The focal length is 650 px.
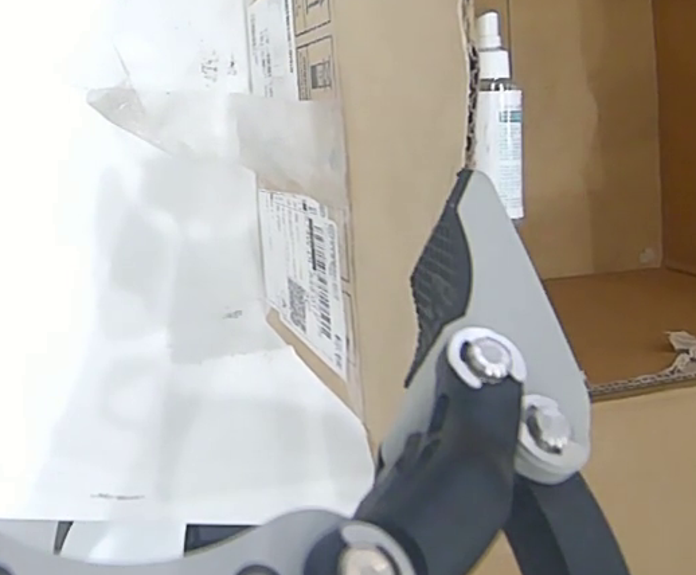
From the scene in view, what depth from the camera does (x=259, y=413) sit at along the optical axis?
47.2cm

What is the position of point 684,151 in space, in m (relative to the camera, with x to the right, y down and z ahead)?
(0.227, -0.096, 0.511)

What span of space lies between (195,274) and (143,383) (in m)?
0.082

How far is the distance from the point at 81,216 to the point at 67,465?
0.170 m

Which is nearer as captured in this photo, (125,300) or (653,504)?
(653,504)

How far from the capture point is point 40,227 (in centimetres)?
38.5

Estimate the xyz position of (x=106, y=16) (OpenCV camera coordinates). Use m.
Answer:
(-0.145, -0.169, 0.369)

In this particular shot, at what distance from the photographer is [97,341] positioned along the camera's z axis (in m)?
0.417

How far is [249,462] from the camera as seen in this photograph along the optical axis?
1.570 ft

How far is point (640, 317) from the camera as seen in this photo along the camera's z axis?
0.440 metres

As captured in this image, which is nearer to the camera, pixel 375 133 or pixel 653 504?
pixel 375 133

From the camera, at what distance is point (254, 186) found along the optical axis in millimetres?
431

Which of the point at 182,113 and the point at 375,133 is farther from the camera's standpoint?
the point at 182,113

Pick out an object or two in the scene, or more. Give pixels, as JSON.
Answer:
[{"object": "spray bottle", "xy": [500, 117]}]

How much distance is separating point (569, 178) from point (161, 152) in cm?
28.7

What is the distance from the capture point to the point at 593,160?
1.681ft

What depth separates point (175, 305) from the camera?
16.99 inches

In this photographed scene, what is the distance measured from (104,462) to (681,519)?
0.315 meters
